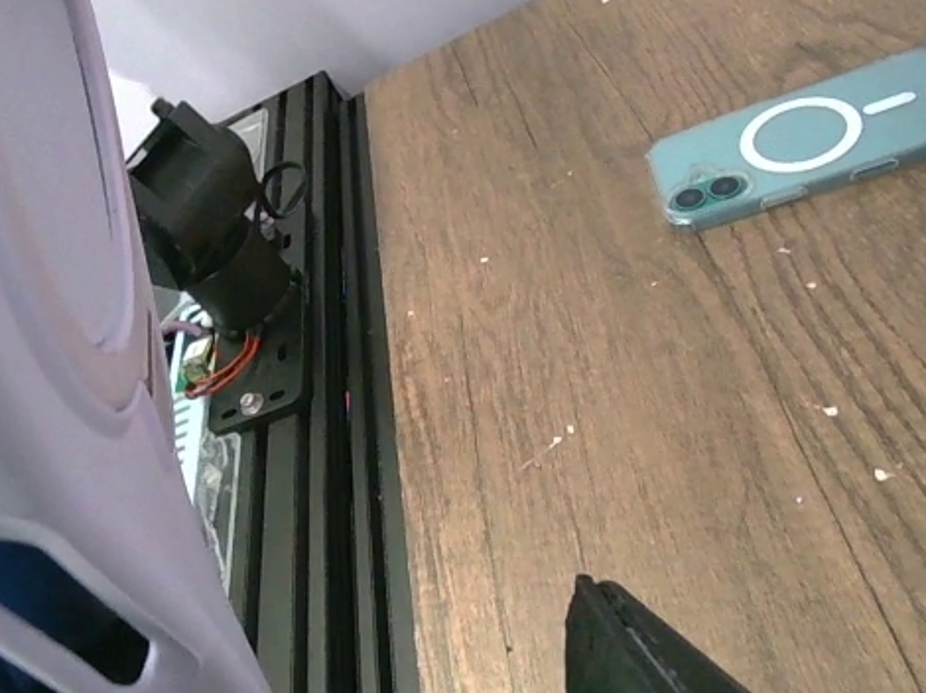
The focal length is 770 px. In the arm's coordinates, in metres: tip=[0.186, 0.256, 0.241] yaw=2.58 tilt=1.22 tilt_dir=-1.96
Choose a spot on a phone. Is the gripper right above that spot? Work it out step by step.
Phone: at (905, 109)
Going straight down, the gripper lands at: (391, 627)
Gap right in the picture: about 0.186 m
Gap up in the picture: about 0.309 m
Picture right, in the arm's axes = (cos(yaw), sin(yaw)) = (cos(2.58), sin(2.58)) = (-0.846, 0.533)
Picture up, in the arm's axes = (-sin(yaw), cos(yaw)) = (-0.533, -0.846)
Move = gap right * picture right + gap up * picture up = 0.186 * (-0.846, 0.533) + 0.309 * (-0.533, -0.846) = (-0.322, -0.162) m
Goal = tip + move = (0.186, 0.256) + (-0.322, -0.162) = (-0.136, 0.094) m
Length of the move = sqrt((-0.322)^2 + (-0.162)^2) = 0.360 m
Lined up (within 0.02 m)? 0.360 >= 0.02, so no
